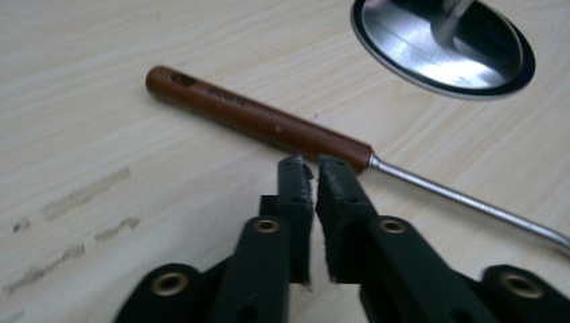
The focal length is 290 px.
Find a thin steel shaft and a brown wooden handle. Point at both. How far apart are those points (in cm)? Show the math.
Thin steel shaft: pixel (545, 232), depth ≈ 14.6 cm
Brown wooden handle: pixel (243, 115), depth ≈ 15.2 cm
Offset across the image ≈ 16.4 cm
Depth offset = 15.2 - 14.6 = 0.6 cm
Distance = √(offset across the image² + depth offset²) = √(16.4² + 0.6²) = 16.4 cm
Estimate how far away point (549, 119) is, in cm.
19.9
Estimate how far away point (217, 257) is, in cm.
12.7
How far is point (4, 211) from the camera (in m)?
0.127
